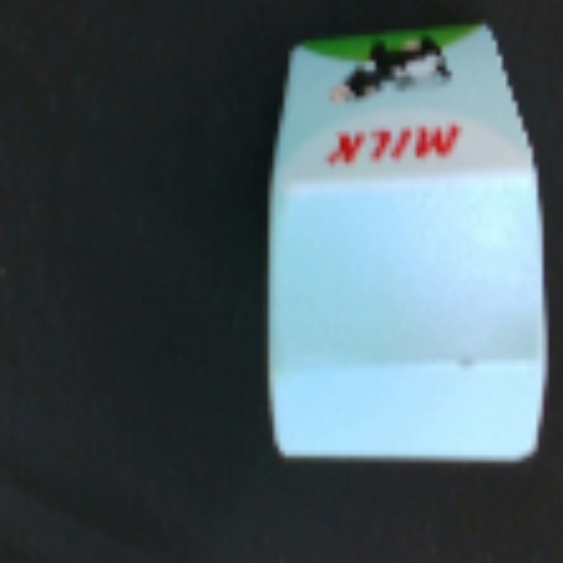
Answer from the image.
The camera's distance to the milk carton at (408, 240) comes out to 12.0 cm.
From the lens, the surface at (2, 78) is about 14.8 cm away.
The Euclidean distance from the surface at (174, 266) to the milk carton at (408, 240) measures 7.6 cm.
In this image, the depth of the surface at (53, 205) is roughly 16.1 cm.
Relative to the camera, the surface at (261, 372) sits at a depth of 19.3 cm.
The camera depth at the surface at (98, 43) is 14.4 cm.
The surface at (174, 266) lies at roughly 17.3 cm from the camera.
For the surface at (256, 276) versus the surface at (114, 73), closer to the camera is the surface at (114, 73).
